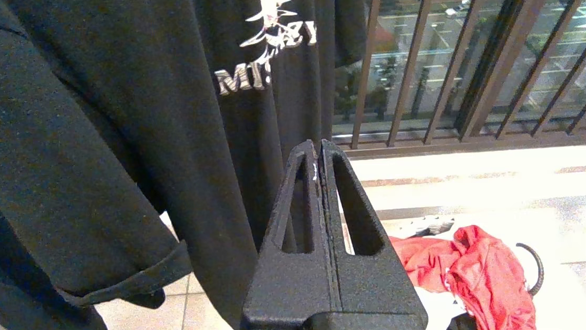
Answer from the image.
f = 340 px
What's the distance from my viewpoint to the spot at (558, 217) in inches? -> 53.1
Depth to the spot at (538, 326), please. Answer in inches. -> 43.6
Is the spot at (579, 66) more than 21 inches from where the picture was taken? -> Yes
